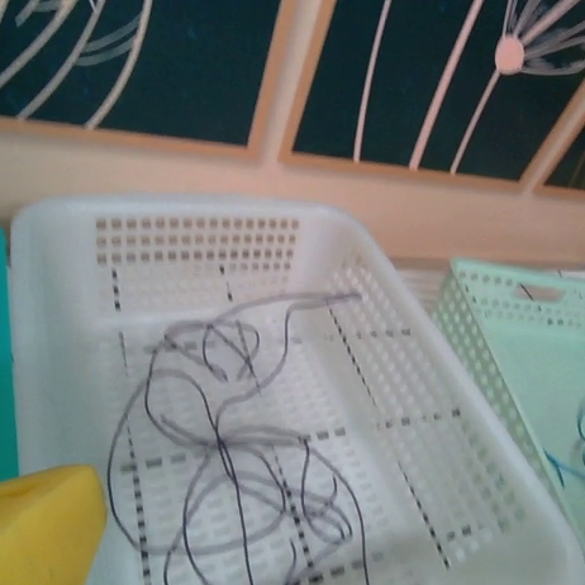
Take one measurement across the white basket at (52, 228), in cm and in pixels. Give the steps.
Actual span ≈ 27.0 cm
Edges: (15, 401), (484, 401)
Apparent span = 484 - 15 = 469 px
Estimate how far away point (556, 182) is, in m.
0.652
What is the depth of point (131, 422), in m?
0.349
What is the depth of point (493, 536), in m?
0.315
